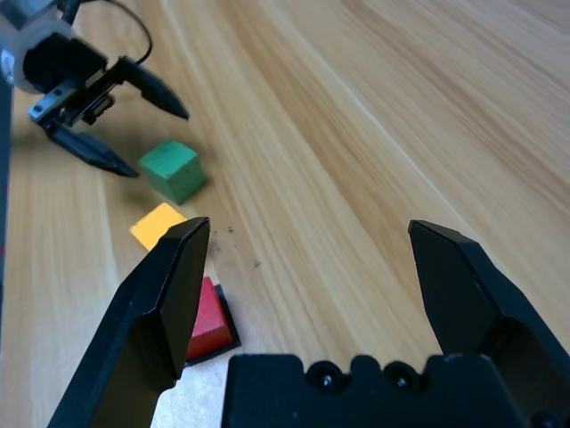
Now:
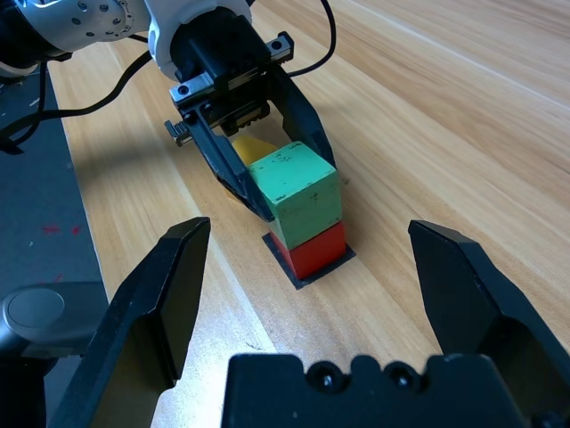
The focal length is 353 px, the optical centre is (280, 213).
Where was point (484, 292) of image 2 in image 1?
on the gripper
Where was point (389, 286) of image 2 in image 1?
hidden
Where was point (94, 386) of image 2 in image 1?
on the gripper
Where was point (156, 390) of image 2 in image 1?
on the gripper
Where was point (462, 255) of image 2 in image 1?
on the gripper
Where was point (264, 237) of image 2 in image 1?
hidden
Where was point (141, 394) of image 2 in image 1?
on the gripper
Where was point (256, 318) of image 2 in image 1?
hidden
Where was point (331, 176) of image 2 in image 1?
moved
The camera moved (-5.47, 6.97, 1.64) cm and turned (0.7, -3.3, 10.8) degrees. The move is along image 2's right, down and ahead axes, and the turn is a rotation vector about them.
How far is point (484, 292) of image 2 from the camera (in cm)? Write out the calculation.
Same point in image 1: it moves with the camera, so can't triangulate
Depth by eye ≈ 8.5 cm
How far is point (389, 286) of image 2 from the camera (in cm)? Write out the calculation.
Same point in image 1: hidden, so can't triangulate
Depth by eye ≈ 24.1 cm
